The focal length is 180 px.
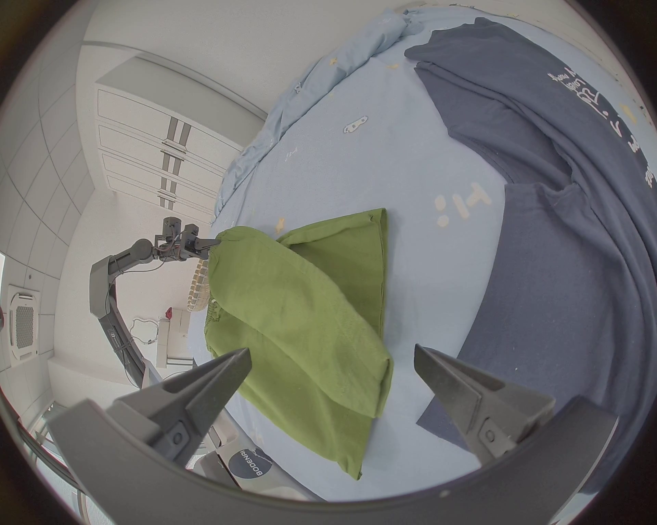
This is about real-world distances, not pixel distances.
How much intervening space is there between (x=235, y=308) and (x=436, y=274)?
0.290 meters

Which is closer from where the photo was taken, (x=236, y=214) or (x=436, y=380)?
(x=436, y=380)

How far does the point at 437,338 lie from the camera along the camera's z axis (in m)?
0.115

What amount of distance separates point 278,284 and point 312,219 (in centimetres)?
11.6

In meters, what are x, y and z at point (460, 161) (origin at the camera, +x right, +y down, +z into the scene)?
(0.128, -0.097, 0.131)

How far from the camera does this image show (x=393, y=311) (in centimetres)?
14.6

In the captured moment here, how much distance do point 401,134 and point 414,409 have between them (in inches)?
11.70

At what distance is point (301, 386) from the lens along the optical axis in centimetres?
17.7

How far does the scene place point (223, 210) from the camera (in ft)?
3.303

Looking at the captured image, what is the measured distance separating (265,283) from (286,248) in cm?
5.9

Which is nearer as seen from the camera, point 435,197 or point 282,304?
point 435,197

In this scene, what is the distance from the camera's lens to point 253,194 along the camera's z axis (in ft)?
1.884

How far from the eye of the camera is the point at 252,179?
66.6 cm

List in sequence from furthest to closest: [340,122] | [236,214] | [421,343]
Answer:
[236,214], [340,122], [421,343]

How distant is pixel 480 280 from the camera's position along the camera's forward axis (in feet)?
0.340

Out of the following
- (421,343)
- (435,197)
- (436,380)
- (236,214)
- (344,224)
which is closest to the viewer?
(436,380)

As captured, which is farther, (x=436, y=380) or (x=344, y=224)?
(x=344, y=224)

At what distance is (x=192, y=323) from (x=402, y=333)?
124.0cm

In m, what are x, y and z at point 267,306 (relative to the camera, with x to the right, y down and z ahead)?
(-0.077, 0.055, 0.216)

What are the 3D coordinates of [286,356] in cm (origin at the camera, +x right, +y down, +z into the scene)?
(-5.4, 12.3, 21.3)

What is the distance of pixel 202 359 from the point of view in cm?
56.3

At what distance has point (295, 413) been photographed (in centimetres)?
15.4

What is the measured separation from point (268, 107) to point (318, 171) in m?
1.632
